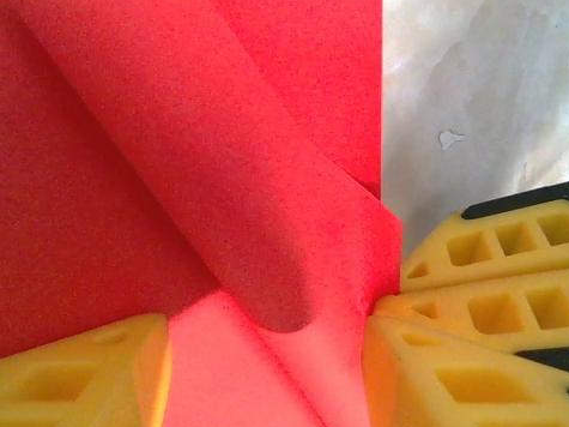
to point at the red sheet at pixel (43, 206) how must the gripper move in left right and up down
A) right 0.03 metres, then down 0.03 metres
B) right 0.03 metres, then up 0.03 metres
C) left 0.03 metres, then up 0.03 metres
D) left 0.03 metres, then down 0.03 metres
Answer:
C) left 0.03 metres, then up 0.03 metres
